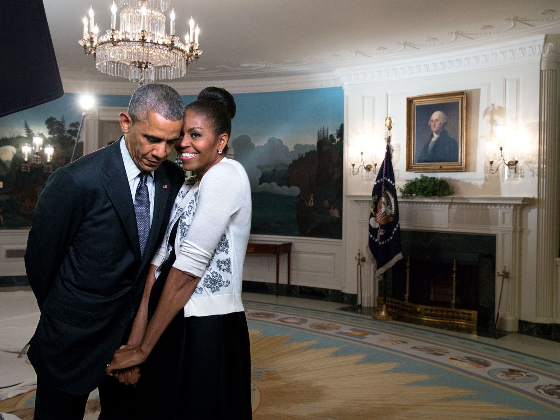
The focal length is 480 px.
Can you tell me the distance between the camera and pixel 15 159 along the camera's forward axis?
8.80m

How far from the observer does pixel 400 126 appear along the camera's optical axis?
24.0ft

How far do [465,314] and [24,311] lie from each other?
592 cm

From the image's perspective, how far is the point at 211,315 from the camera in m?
1.77

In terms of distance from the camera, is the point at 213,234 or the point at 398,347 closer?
the point at 213,234

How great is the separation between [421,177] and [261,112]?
10.7ft

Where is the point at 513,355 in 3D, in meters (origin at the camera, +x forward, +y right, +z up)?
(5.18, 2.50, -1.55)

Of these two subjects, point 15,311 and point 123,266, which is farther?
point 15,311

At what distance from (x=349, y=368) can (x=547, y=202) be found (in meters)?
3.50

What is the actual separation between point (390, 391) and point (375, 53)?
4810 mm

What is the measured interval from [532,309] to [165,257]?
5.79 m

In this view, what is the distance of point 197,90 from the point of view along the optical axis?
29.9ft

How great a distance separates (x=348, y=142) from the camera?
308 inches

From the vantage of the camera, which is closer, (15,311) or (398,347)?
(398,347)

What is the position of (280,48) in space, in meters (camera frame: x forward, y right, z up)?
(6.95, 0.01, 2.31)

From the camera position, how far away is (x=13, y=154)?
345 inches

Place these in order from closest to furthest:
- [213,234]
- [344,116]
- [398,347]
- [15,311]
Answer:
[213,234] < [398,347] < [15,311] < [344,116]

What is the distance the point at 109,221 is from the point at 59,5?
194 inches

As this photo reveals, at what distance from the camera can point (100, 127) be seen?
927cm

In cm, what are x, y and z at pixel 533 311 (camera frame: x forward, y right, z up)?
(620, 324, -129)

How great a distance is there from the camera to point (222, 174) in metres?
1.73

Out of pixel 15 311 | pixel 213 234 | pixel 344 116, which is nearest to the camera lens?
pixel 213 234

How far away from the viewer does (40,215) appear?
63.8 inches
